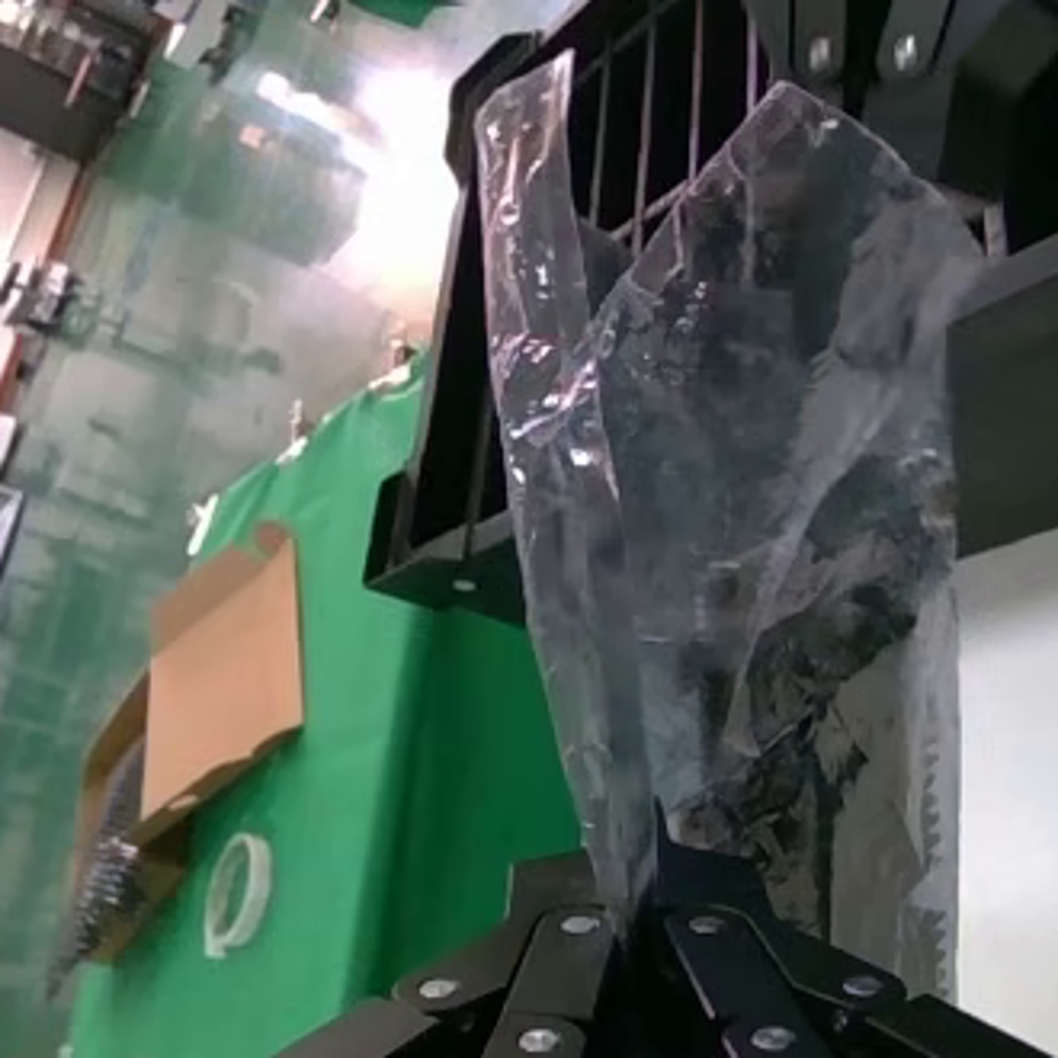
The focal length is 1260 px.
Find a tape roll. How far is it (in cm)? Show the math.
Position in the image: (235, 915)
Edge pixels: (238, 835), (238, 947)
Apparent span = 947 - 835 = 112 px
Real span ≈ 9.0 cm
Depth = focal length · real span / apparent span = 1260 · 9.0 / 112 = 101.2 cm
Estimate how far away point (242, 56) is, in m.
6.220
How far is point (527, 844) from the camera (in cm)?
94.2
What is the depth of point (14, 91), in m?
7.683
